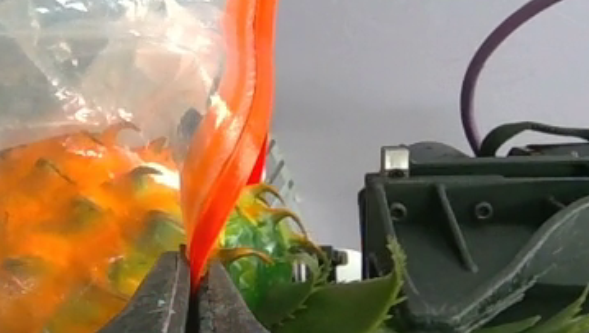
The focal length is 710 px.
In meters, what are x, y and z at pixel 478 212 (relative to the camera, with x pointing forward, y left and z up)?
(0.257, -0.063, -0.016)

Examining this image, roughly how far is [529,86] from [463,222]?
527mm

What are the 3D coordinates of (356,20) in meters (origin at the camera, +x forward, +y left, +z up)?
(0.755, -0.062, 0.151)

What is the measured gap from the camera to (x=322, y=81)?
2.619 feet

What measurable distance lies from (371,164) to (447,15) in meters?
0.192

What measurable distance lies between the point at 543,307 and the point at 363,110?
574 millimetres

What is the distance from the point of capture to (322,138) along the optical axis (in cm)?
83.5

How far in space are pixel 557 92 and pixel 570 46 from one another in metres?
0.049

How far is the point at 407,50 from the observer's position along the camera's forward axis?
75.7 cm

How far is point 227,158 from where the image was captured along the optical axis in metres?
0.135

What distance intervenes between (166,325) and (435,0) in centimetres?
67.2

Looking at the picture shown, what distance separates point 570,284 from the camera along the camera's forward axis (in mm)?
250

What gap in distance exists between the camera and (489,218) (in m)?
0.259

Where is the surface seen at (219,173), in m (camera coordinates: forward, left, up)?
(0.135, 0.015, -0.001)

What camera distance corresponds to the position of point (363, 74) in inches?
30.83

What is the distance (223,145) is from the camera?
13.5cm

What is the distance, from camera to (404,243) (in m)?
0.239
